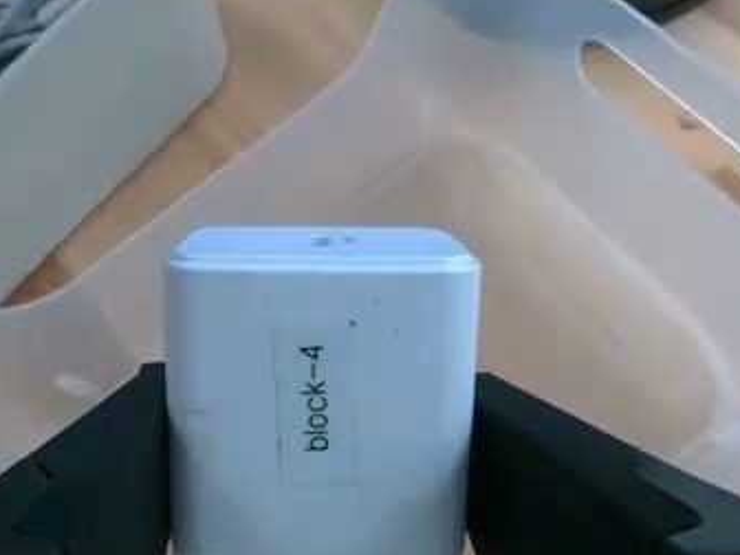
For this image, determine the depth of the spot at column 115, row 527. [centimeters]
6.9 cm

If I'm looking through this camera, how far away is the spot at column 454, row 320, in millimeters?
86 mm

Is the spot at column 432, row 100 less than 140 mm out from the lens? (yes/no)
No

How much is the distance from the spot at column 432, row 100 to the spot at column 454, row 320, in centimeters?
16.1 cm

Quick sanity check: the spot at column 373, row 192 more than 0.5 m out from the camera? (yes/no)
No

